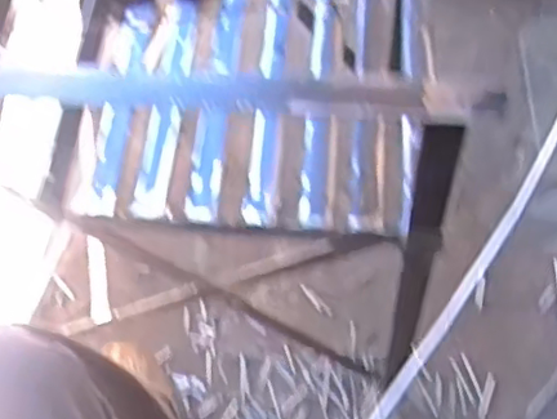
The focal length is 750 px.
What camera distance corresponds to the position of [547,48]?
44.95 inches

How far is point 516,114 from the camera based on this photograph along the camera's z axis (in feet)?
3.506

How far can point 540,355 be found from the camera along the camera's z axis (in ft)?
2.994

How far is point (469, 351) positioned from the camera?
91.5 centimetres

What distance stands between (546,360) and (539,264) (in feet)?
0.393

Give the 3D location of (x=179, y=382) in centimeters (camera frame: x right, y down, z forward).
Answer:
(-11.9, 20.7, 89.7)

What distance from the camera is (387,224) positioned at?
0.524 m

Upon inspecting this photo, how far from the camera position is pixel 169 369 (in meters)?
0.907

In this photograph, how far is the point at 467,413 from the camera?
87.9 centimetres

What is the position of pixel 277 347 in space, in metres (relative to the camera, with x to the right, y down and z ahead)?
(-0.002, 0.167, 0.914)

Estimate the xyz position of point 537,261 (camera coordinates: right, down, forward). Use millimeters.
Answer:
(320, 64, 962)

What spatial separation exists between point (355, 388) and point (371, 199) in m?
0.416

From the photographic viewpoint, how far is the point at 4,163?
1.728 ft

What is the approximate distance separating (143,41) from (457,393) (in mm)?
543

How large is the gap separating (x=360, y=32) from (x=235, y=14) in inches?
4.16

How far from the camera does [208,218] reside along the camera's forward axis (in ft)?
1.768

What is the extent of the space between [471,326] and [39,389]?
2.136ft

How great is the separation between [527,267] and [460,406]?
0.656 feet
